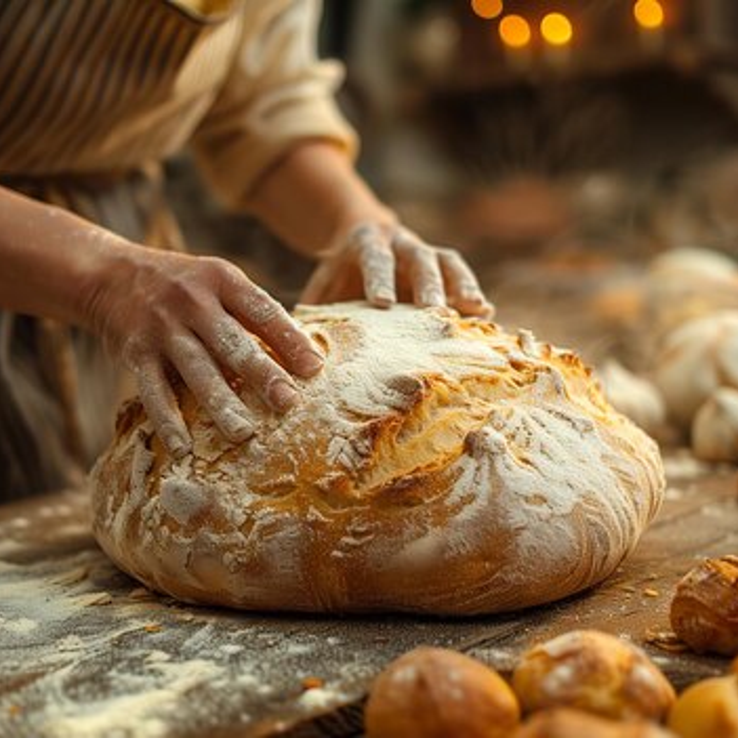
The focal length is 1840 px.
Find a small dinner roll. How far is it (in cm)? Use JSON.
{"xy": [591, 678], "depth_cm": 94.4}
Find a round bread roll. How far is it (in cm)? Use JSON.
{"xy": [387, 480], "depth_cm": 112.2}
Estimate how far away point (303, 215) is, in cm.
166.9
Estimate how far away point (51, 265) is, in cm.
124.5
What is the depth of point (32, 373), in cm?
164.1
